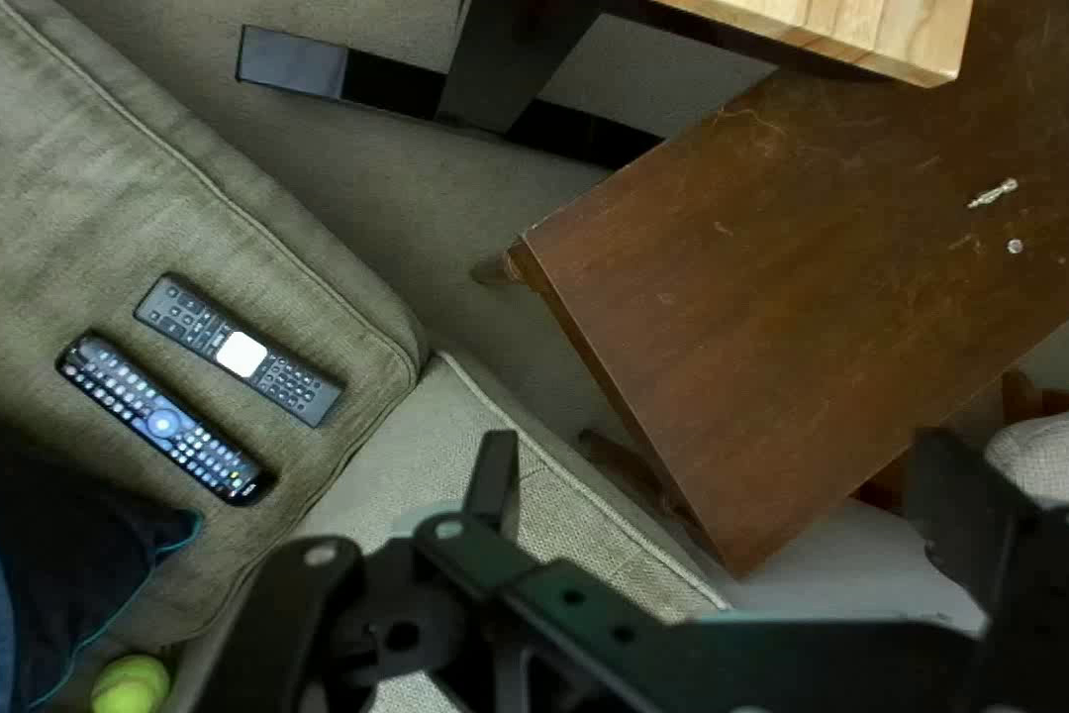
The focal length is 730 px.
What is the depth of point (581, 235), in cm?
62.5
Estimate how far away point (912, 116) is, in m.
0.696
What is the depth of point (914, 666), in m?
0.087
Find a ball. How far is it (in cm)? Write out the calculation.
Pixel: (130, 684)
Edges: (95, 683), (171, 683)
Span in the image = 171 - 95 = 76 px
Actual span ≈ 6.9 cm
Distance = focal length * actual span / span in the image = 730 * 6.9 / 76 = 66.3 cm
